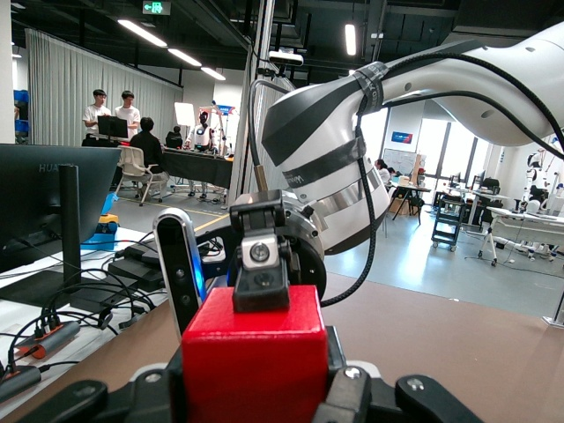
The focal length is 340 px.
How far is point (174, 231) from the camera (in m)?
0.239
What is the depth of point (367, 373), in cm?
11.5
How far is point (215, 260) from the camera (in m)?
0.360
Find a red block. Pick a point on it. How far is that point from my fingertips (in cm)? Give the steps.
Where the fingertips would meet: pixel (263, 344), depth ≈ 16.4 cm
Red block: pixel (256, 366), depth ≈ 11.0 cm
Ahead = object depth - fingertip depth = 11.0 - 16.4 = -5.4 cm
Right of the fingertips ≈ 0.1 cm
Down from the fingertips ≈ -1.3 cm
Distance = sqrt(ahead^2 + right^2 + down^2) = sqrt((-5.4)^2 + 0.1^2 + (-1.3)^2) = 5.6 cm
